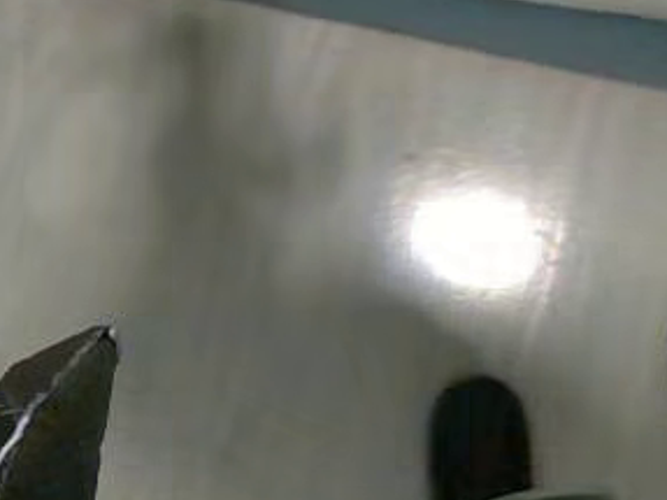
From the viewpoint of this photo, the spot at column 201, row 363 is 65 cm away.
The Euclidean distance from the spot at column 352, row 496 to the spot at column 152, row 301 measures 19 cm.
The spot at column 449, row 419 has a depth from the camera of 63 cm.
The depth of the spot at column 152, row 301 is 65 cm.
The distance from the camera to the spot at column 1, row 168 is 65 cm.
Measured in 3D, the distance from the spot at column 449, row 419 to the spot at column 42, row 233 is 30 cm.
